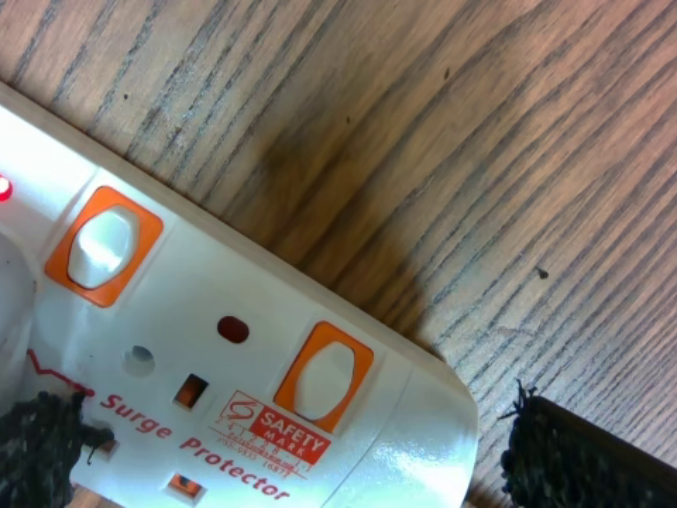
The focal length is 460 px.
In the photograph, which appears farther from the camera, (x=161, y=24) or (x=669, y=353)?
(x=669, y=353)

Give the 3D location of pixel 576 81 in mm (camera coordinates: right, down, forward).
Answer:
(57, -42, 115)

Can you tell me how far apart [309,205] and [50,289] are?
2.42 inches

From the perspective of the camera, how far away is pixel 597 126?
119mm

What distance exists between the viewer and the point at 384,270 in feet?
0.399

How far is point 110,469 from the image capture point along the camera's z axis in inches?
3.90

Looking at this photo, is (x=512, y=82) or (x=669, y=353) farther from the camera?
(x=669, y=353)

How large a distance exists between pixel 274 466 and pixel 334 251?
0.053 meters

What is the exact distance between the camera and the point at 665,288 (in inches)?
5.20

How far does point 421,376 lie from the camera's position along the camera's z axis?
4.25 inches

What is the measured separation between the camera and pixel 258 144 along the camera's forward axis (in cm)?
11.0

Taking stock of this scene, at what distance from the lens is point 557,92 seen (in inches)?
4.55

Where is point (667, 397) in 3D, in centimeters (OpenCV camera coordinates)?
(9.5, 4.2, 14.2)

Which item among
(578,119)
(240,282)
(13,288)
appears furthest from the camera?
(578,119)

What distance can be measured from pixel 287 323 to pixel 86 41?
3.15 inches

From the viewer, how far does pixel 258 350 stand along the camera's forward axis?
9.9cm

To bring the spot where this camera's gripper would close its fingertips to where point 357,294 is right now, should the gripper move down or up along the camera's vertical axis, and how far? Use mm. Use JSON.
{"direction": "up", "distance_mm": 24}

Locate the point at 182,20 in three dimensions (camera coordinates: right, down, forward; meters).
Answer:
(-0.036, -0.054, 0.102)

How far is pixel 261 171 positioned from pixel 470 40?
2.29 inches

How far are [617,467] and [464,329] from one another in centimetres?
6.0

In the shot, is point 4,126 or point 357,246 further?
point 357,246

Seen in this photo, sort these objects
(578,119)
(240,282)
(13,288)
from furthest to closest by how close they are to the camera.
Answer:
(578,119), (240,282), (13,288)

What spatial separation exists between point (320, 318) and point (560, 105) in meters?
0.078

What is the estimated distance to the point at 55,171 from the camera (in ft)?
0.287

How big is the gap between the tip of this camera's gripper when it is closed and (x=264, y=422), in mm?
10

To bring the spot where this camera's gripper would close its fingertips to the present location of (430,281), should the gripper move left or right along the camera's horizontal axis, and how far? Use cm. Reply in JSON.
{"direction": "right", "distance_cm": 3.3}

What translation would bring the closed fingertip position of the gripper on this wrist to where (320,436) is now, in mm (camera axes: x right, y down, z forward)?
(5, 7, 9)
